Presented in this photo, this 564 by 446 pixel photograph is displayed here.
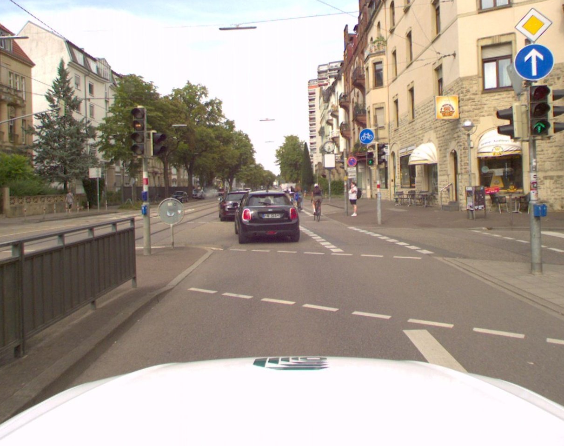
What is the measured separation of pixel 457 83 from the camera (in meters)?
19.8

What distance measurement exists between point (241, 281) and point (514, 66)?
5.71m

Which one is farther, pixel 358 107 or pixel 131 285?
pixel 358 107

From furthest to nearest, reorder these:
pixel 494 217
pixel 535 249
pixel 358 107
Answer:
1. pixel 358 107
2. pixel 494 217
3. pixel 535 249

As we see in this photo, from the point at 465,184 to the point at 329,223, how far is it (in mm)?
6341

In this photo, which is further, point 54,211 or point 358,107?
point 358,107

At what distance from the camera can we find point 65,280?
184 inches

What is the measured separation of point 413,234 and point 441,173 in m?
10.1

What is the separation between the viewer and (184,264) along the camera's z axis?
8937mm

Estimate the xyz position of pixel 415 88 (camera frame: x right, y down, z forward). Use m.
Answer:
(7.97, -7.93, 26.33)

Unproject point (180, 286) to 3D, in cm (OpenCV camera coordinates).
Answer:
(-160, 96, 719)

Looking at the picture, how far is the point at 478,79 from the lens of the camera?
1910 cm

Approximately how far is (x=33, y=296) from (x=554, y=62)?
313 inches

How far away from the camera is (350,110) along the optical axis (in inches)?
2059

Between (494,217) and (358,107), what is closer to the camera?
(494,217)

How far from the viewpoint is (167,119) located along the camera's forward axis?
51.1 meters

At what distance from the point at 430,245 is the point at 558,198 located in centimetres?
1026

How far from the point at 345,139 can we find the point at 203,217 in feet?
119

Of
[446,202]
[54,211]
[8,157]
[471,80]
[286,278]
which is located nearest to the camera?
[286,278]

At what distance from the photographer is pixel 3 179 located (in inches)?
1150

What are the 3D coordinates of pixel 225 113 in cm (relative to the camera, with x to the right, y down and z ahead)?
(-835, -1601, 6564)

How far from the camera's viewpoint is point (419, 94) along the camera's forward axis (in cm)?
2569

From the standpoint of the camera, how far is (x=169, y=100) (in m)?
51.7
